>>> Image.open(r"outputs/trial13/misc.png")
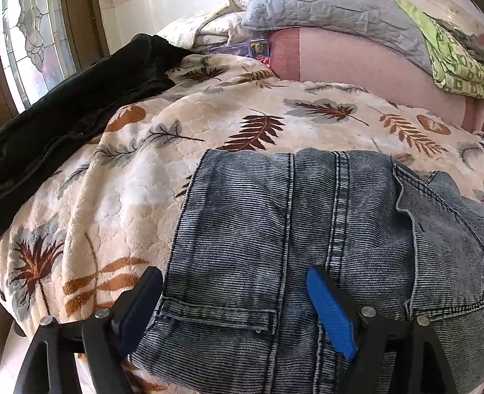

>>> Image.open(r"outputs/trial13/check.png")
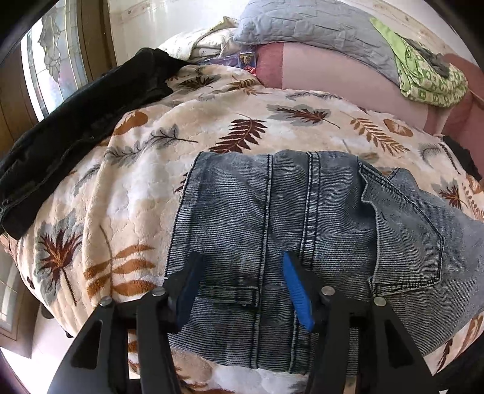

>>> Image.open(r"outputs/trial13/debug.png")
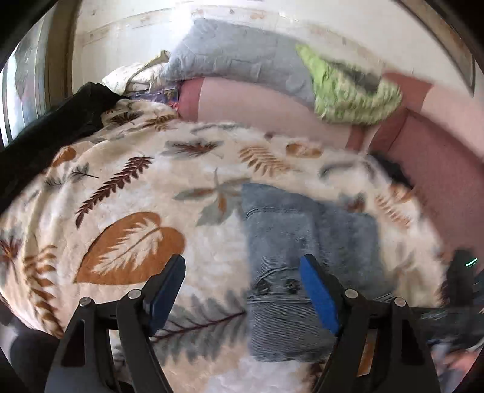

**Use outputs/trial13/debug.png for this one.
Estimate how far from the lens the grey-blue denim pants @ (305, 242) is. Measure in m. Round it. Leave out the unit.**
0.20

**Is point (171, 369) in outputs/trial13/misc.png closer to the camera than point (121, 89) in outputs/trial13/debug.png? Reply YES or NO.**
YES

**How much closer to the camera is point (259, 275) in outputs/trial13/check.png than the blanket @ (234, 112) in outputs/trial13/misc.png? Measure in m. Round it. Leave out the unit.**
0.21

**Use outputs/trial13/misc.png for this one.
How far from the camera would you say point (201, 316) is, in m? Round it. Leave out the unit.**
0.09

